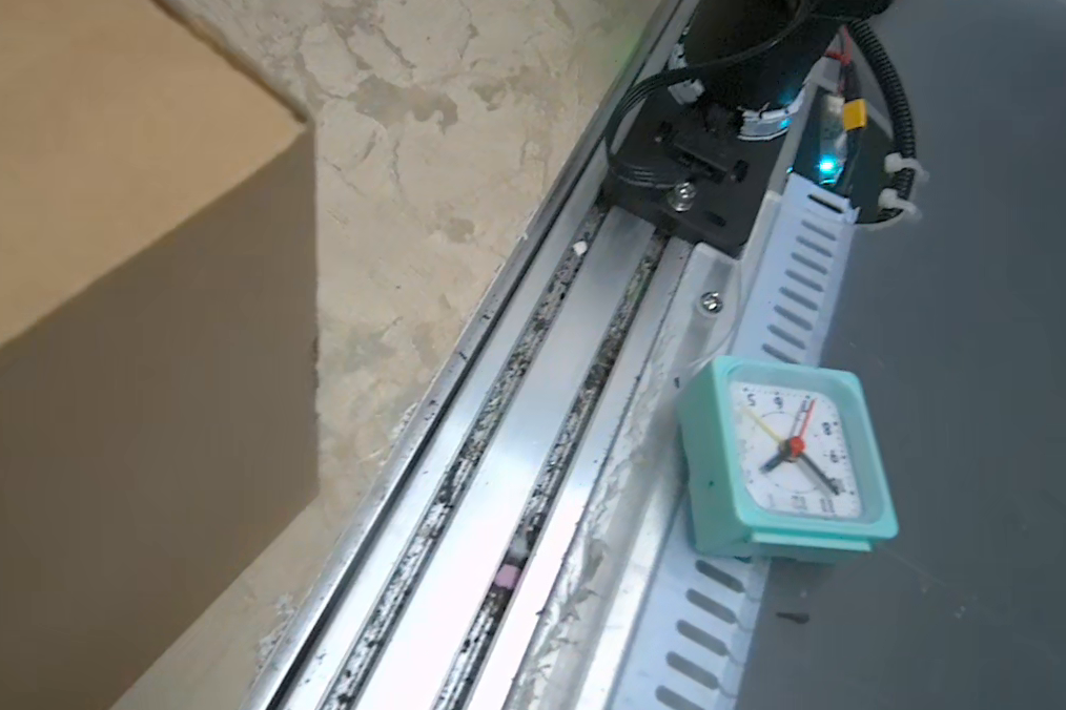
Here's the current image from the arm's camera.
- Is the clock seen at column 790, row 491 narrow enough for fingers limited to a 3.4 centimetres opening? Write 1 for yes and 0 for no.
- 0
- Right or left: which way would the clock seen at column 790, row 491 need to move to be horizontally centred in the frame?
- Left.
